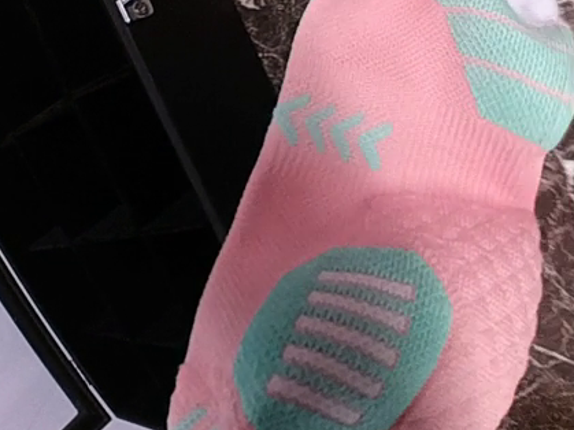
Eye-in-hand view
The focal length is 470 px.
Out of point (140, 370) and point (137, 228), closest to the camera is point (137, 228).
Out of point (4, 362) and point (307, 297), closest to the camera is point (307, 297).
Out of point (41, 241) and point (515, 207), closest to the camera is point (515, 207).
